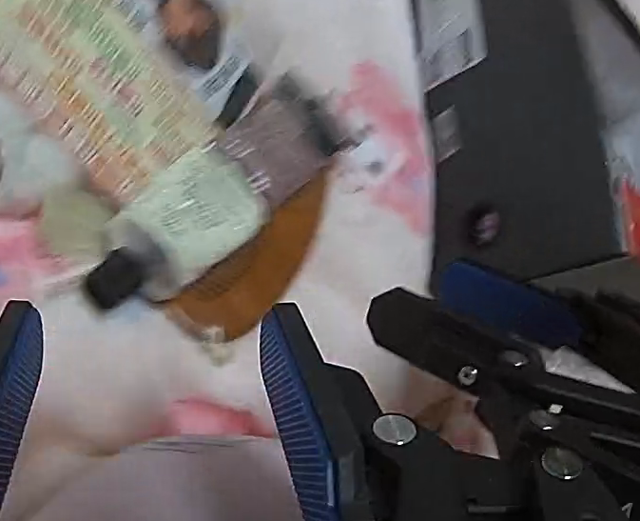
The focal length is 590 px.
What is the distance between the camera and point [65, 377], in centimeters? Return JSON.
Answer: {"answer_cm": 16.7}
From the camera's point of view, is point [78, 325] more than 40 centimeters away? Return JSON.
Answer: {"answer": false}
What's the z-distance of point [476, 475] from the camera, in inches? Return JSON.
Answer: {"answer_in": 3.2}
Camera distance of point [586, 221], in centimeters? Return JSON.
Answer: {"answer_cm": 24.3}
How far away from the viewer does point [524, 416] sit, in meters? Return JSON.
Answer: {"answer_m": 0.124}
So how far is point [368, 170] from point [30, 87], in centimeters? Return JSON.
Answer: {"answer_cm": 16.8}
